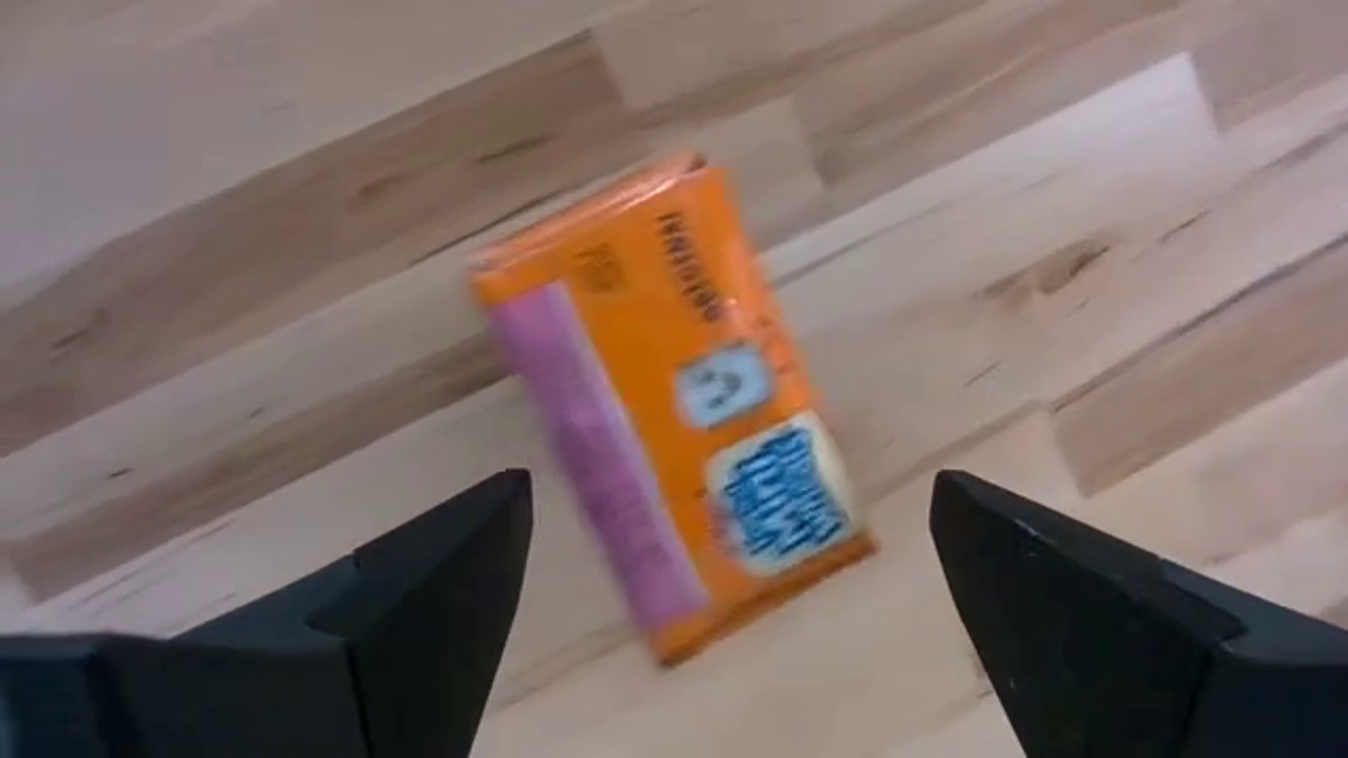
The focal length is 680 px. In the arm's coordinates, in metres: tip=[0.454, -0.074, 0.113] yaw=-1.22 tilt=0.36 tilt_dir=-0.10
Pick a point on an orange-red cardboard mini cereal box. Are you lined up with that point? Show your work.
Orange-red cardboard mini cereal box: pixel (675, 401)
Where the gripper would land: (742, 503)
Gap right in the picture ≈ -0.011 m
Gap up in the picture ≈ 0.017 m
Picture right, in the arm's axes = (cos(yaw), sin(yaw)) = (cos(-1.22), sin(-1.22)) = (0.344, -0.939)
Picture up, in the arm's axes = (-sin(yaw), cos(yaw)) = (0.939, 0.344)
Move = gap right · picture right + gap up · picture up = -0.011 · (0.344, -0.939) + 0.017 · (0.939, 0.344) = (0.012, 0.016) m
Target = tip + move = (0.454, -0.074) + (0.012, 0.016) = (0.466, -0.058) m
Distance to move = √(0.012² + 0.016²) = 0.02000 m
Lined up (within 0.02 m)? 0.02000 ≥ 0.02, so no
